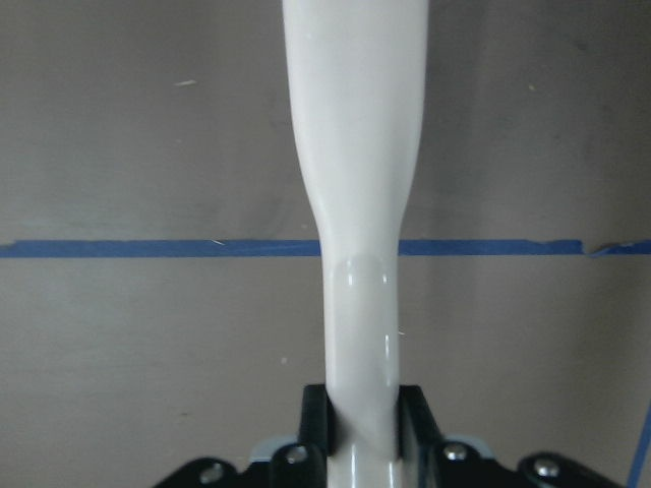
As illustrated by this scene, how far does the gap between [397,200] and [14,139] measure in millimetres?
204

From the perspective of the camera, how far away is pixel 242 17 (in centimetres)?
22.8

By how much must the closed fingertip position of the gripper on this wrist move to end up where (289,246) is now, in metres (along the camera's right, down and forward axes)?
(-0.033, -0.057, 0.107)

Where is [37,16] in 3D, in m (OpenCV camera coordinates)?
(-0.134, -0.106, 0.217)

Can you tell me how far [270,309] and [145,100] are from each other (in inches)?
5.17

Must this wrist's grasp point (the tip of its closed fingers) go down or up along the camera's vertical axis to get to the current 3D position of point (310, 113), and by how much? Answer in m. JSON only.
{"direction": "up", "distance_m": 0.094}

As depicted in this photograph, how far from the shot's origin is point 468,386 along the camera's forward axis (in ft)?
1.028

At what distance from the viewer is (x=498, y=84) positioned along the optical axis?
9.98 inches

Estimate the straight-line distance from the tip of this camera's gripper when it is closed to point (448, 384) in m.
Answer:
0.168

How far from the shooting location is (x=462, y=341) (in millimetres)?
302

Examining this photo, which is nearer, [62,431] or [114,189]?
[114,189]

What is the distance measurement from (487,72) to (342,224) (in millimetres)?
166

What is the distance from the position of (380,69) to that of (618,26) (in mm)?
203

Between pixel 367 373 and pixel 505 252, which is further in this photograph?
pixel 505 252

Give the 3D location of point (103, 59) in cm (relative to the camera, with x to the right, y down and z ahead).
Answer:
(-10.7, -9.0, 22.7)

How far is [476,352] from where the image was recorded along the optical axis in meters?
0.306

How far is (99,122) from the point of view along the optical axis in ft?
0.771

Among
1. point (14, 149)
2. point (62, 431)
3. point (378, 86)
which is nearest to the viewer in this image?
point (378, 86)

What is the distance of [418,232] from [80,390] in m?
0.221

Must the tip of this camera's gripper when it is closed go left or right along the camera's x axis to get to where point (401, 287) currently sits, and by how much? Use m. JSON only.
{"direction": "right", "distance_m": 0.033}

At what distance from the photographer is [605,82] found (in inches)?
10.24

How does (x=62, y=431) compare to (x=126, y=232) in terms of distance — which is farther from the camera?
(x=62, y=431)

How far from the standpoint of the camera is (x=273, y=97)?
24.2cm

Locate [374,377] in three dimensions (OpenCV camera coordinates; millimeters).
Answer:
(14, 39, 140)

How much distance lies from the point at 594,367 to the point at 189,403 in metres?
0.269

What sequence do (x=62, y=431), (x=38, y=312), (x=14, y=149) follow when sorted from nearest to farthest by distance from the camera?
(x=14, y=149) < (x=38, y=312) < (x=62, y=431)

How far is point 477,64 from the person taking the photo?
0.816 feet
